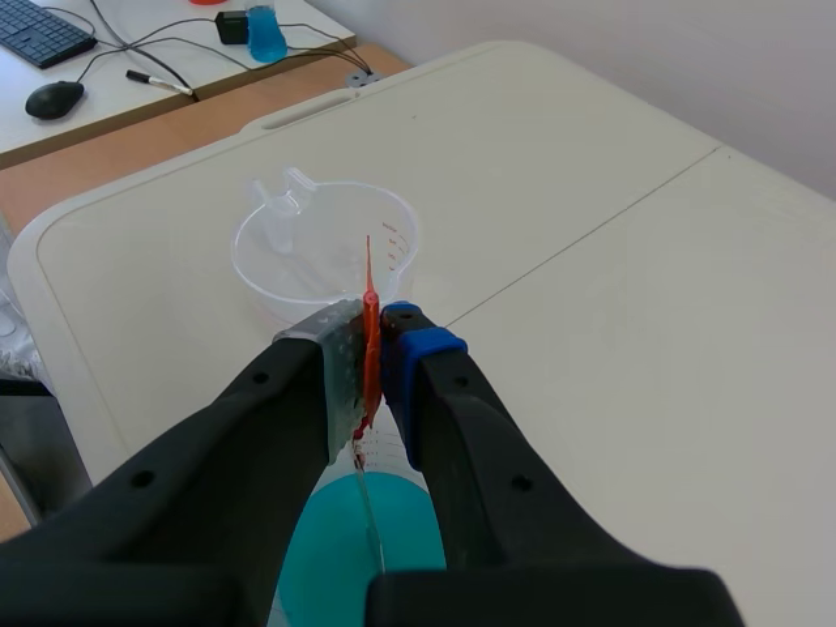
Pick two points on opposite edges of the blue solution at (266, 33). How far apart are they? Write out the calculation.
Real size ≈ 6.0 cm
Opposite edges: (248, 34), (280, 33)
Apparent size = √((280 - 248)² + (34 - 33)²) = 32 px
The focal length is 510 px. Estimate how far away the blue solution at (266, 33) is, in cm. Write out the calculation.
Distance = focal length · real size / apparent size = 510 · 6.0 / 32 = 95.6 cm
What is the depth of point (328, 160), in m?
0.43
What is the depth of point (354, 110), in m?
0.48
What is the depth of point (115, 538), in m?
0.05
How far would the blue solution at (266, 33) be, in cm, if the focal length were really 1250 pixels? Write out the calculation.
Distance = focal length · real size / apparent size = 1250 · 6.0 / 32 = 234.4 cm
